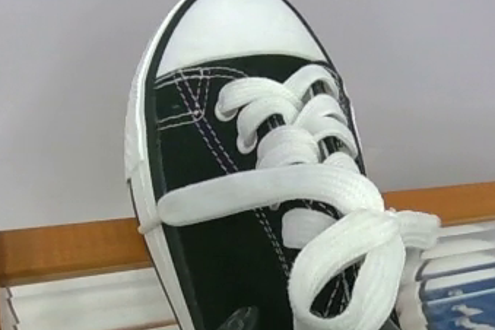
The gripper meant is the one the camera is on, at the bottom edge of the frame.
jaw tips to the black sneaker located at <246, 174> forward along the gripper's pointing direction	3.3 centimeters.
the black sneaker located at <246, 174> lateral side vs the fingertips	Left.
